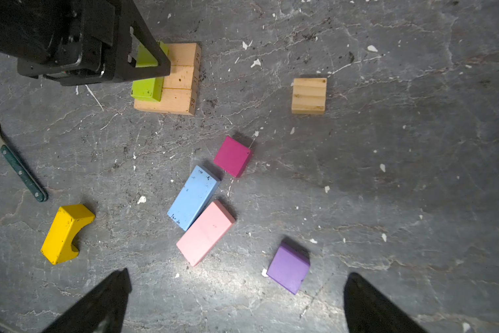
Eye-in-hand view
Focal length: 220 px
the small tan cube sideways correction (centimeters): 7.1 right
fingertip plane to the small tan cube (centimeters): 14.6
the fork side relative to gripper (left/right): left
forward distance from fingertips along the gripper's axis to the fork (centimeters): 24.2
